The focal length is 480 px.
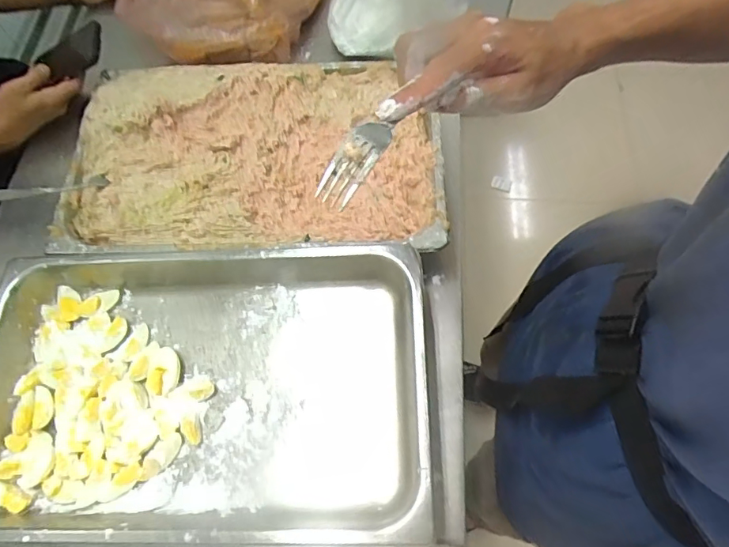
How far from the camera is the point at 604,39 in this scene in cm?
35.9

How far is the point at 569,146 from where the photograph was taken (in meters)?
1.685

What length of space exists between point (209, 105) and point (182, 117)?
4.5 cm

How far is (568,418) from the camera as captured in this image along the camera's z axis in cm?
38.7

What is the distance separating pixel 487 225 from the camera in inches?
73.44

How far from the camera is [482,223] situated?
1.856 metres

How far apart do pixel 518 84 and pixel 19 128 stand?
2.701 feet

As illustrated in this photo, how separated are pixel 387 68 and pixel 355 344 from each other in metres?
0.442

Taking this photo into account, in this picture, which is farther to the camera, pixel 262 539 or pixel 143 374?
pixel 143 374

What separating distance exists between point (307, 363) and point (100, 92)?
1.733 feet

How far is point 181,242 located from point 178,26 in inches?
15.61

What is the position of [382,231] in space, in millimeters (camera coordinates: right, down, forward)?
(24, -58, 657)

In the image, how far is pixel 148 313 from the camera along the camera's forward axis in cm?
65.0

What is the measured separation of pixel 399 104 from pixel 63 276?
0.558 m

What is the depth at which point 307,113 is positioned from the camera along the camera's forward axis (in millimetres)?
718

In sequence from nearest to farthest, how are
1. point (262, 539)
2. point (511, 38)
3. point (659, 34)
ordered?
point (511, 38) → point (659, 34) → point (262, 539)

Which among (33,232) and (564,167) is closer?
(33,232)

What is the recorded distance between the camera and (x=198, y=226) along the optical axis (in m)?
0.642

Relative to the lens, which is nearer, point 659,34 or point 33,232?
point 659,34

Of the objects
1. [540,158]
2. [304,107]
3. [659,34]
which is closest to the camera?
[659,34]

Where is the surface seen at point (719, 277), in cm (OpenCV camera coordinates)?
(17.9, 0.2, 24.2)

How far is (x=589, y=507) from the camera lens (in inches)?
15.09

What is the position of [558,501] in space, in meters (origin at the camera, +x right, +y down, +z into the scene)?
(0.168, 0.197, 0.416)
